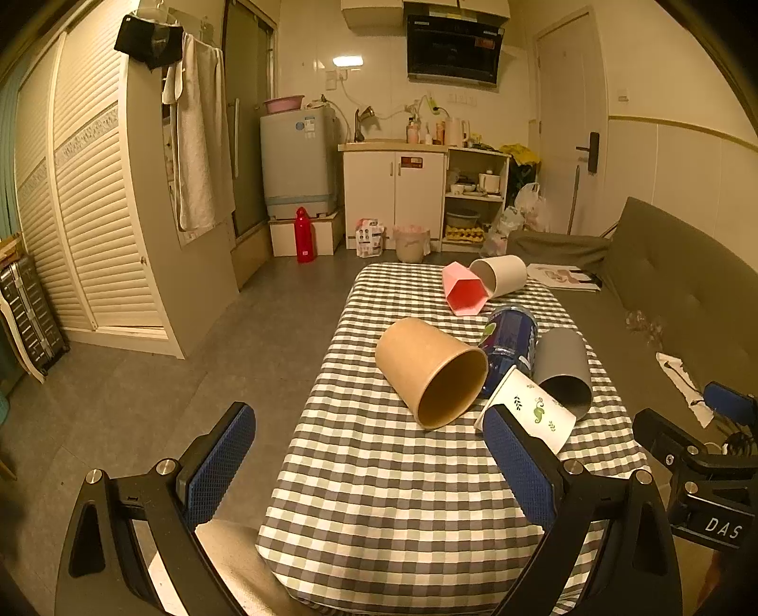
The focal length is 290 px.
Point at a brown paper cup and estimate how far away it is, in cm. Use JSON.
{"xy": [448, 384], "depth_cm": 30.4}
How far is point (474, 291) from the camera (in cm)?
43.7
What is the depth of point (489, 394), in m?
0.288
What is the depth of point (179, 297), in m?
1.076
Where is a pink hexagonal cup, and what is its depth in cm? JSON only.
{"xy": [467, 296], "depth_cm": 44.4}
